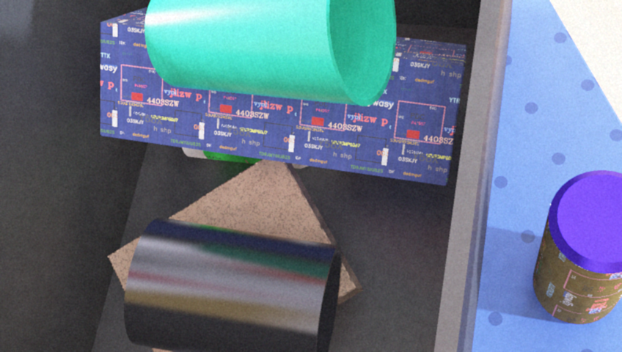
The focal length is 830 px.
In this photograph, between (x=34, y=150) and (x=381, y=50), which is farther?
(x=34, y=150)

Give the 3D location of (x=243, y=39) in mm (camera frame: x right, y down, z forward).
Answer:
(-31, -63, 383)

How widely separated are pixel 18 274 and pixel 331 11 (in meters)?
0.230

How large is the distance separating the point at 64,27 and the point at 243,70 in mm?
152

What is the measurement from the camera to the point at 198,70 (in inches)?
16.10

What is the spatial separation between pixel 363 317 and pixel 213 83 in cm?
20.3

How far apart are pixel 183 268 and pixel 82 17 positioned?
0.586ft

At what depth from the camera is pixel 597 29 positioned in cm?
126.2

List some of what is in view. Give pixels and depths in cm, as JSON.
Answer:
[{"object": "can", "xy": [582, 249], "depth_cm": 39.7}]

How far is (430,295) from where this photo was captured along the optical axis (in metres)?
0.534

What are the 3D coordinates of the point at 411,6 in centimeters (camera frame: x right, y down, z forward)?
(7.2, -12.0, 58.7)

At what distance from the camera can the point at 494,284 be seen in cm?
53.2

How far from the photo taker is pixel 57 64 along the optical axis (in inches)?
19.07

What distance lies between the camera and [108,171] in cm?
56.0

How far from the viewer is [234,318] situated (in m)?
0.425

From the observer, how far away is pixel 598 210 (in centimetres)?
40.3

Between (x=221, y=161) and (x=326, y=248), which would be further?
(x=221, y=161)

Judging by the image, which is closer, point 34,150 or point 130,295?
point 130,295
